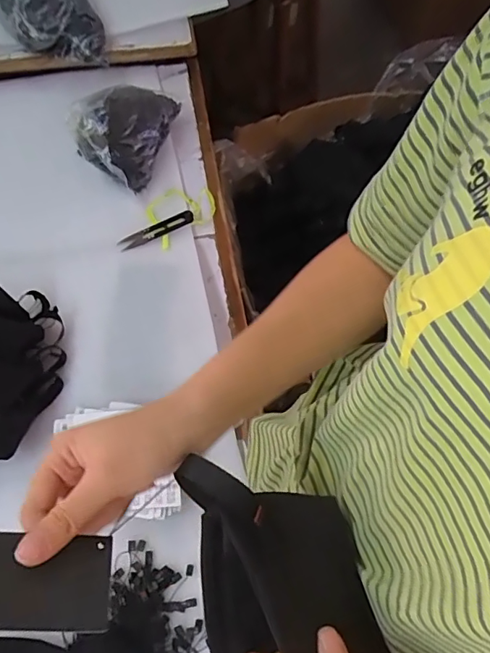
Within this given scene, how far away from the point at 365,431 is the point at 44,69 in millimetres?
748

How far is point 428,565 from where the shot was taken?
0.244m

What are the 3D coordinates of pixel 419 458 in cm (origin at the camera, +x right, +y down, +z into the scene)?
(8.5, 6.5, 24.6)

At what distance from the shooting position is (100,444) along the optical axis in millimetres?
280

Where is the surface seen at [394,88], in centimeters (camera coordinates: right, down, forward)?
(31.1, -49.3, 107.9)

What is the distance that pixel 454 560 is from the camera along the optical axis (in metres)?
0.227

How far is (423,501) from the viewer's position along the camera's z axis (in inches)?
9.82

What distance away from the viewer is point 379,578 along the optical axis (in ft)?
0.921

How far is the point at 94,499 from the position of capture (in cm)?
26.9

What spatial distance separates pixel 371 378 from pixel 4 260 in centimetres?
51.1

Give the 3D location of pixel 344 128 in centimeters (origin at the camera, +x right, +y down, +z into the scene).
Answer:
(21.0, -41.9, 109.4)

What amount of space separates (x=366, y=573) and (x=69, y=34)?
2.560 ft

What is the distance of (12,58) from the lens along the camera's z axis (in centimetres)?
74.4

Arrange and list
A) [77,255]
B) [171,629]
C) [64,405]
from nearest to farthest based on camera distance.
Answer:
[171,629] < [64,405] < [77,255]

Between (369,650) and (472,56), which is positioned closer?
(472,56)

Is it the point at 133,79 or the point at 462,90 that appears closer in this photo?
the point at 462,90

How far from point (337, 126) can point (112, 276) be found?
0.687 meters

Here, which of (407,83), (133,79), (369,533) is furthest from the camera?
(407,83)

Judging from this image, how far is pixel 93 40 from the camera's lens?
74.8 centimetres

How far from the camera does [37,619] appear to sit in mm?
231

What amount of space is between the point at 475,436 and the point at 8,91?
848mm

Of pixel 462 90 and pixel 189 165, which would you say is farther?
pixel 189 165

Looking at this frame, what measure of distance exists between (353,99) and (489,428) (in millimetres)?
1000
